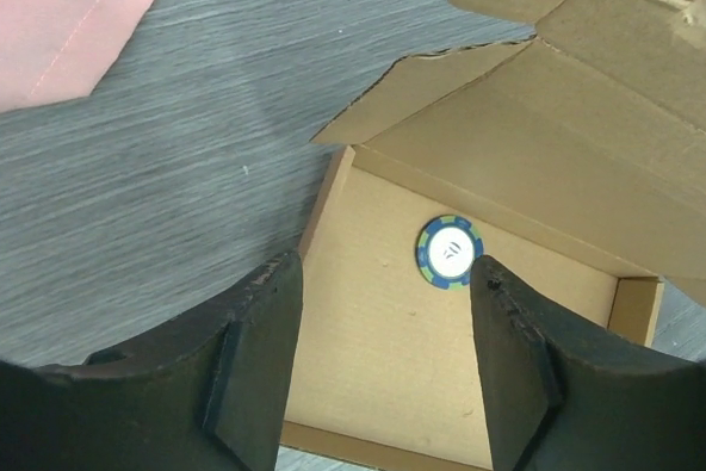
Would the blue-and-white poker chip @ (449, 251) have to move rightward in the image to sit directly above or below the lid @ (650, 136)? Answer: Yes.
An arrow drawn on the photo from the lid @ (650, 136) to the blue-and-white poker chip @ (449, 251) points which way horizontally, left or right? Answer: Left.
